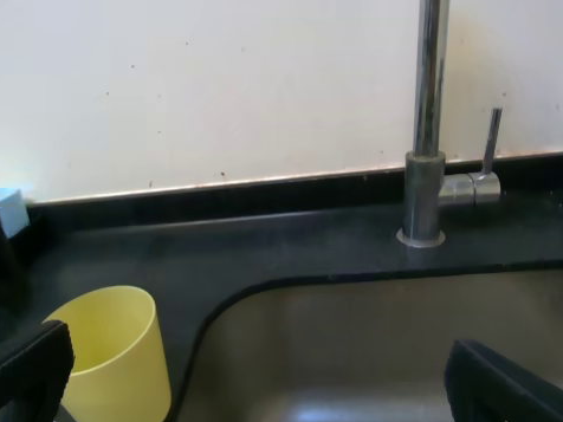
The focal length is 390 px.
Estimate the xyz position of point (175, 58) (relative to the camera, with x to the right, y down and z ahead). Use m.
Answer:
(-0.127, -0.183, 0.458)

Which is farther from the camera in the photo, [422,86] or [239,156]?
[239,156]

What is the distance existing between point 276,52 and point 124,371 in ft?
1.229

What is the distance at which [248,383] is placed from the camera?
311 mm

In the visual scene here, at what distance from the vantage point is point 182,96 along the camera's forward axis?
1.565ft

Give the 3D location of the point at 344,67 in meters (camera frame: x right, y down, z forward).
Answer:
(0.073, -0.167, 0.458)

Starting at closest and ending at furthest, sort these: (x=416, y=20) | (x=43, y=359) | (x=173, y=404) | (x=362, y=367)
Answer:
(x=43, y=359), (x=173, y=404), (x=362, y=367), (x=416, y=20)

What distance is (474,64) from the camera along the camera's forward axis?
17.74 inches

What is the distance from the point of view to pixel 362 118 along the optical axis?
1.587 feet

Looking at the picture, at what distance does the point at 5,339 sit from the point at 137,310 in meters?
0.171

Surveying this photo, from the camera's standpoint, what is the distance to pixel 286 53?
1.487 feet

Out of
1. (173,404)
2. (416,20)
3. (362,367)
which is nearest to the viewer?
(173,404)

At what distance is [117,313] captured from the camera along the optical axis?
0.892ft

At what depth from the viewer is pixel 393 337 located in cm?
32.9

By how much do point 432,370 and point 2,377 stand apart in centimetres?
31.6

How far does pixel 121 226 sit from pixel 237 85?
24.1cm

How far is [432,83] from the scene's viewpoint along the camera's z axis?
0.358 metres

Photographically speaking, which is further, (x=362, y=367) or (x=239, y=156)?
(x=239, y=156)

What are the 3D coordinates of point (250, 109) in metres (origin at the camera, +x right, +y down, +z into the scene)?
(-0.040, -0.127, 0.482)

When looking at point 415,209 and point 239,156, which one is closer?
point 415,209

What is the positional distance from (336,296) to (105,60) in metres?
0.387

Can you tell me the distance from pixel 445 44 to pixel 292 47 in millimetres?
170

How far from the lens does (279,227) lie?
442mm
